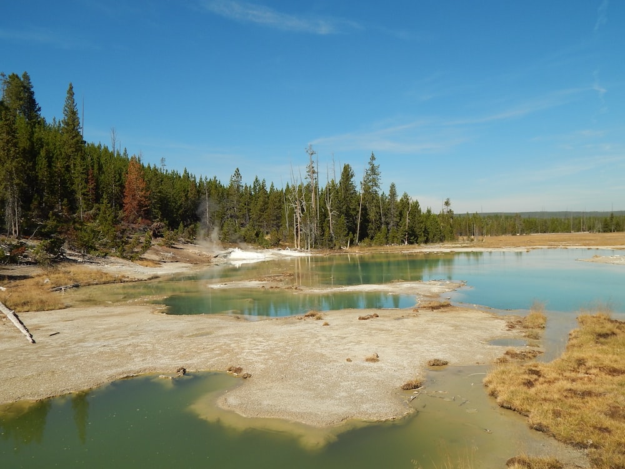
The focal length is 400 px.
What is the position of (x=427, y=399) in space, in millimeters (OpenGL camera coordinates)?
(2972, -4261, -10344)

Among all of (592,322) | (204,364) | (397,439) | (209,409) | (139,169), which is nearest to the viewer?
(397,439)

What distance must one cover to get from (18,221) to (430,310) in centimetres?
4683

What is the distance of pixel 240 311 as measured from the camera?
78.1 feet

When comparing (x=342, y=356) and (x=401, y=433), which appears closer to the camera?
(x=401, y=433)

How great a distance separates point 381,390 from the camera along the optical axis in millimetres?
10805

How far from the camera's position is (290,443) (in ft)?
27.6

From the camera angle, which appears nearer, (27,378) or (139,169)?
(27,378)

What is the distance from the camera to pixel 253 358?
13703 millimetres

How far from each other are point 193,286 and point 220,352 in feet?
71.9

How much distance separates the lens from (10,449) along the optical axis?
8.52 m

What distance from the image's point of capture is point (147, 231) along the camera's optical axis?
61750 mm

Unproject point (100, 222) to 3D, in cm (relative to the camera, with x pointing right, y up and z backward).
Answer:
(-2909, 159, -5519)

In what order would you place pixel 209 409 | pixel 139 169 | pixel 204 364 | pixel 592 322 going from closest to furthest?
pixel 209 409 < pixel 204 364 < pixel 592 322 < pixel 139 169

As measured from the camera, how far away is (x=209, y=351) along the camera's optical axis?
48.1ft

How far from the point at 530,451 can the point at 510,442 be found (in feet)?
1.49

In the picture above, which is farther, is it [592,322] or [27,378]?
[592,322]

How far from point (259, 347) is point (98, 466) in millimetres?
7432

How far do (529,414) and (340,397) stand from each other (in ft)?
14.4

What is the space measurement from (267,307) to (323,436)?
16.8 metres

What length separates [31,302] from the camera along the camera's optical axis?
23.4 metres

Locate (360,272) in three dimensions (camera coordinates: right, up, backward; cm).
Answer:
(543, -424, -4500)

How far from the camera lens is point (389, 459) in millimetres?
7801
